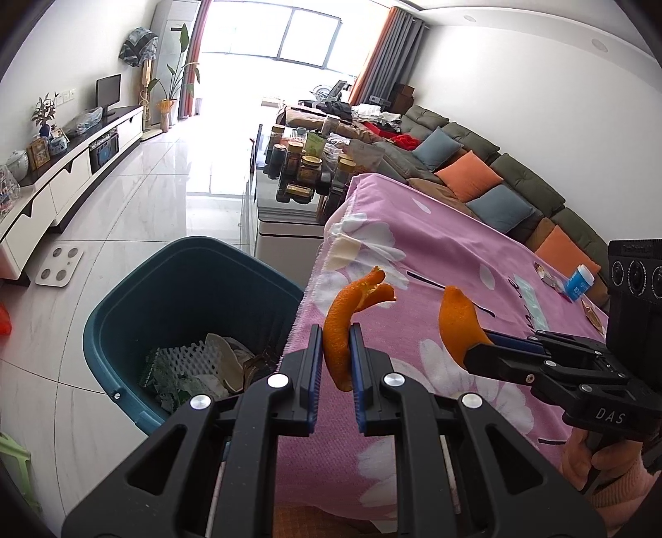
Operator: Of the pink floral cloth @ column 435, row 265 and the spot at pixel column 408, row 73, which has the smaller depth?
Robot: the pink floral cloth @ column 435, row 265
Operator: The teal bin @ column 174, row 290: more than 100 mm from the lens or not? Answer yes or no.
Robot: yes
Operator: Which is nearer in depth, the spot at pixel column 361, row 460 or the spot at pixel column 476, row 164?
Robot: the spot at pixel column 361, row 460
